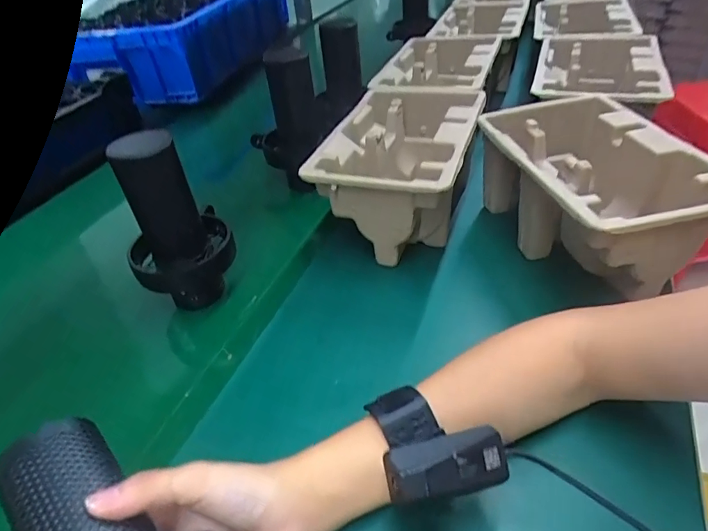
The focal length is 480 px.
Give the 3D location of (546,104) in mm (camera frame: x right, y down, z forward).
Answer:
(205, -171, 507)

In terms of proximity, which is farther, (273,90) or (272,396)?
(273,90)

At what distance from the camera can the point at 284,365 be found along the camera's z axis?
490 millimetres

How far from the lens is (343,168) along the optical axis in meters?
0.47

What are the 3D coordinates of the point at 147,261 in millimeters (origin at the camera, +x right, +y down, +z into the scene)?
(-199, -4, 457)

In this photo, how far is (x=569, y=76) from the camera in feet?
1.94

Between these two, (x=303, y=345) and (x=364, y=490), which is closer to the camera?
(x=364, y=490)

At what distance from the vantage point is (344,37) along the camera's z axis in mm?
615

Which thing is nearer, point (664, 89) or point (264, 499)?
point (264, 499)

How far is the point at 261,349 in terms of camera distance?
48.7cm

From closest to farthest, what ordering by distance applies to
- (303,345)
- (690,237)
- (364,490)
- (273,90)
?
(364,490) → (690,237) → (303,345) → (273,90)

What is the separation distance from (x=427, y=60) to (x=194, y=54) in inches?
16.41

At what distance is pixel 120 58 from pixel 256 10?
1.177ft

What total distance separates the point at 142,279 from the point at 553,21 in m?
0.74

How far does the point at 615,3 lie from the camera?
80.1 centimetres

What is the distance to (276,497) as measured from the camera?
272 millimetres

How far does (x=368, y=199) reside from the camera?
1.430 ft

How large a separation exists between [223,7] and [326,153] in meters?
0.65

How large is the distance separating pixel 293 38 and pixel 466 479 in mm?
1194

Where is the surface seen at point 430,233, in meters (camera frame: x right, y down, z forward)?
(0.082, -0.034, 0.506)

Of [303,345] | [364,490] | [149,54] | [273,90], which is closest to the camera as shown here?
[364,490]

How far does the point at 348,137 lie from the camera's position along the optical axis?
0.50 m

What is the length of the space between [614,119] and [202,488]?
1.561 ft
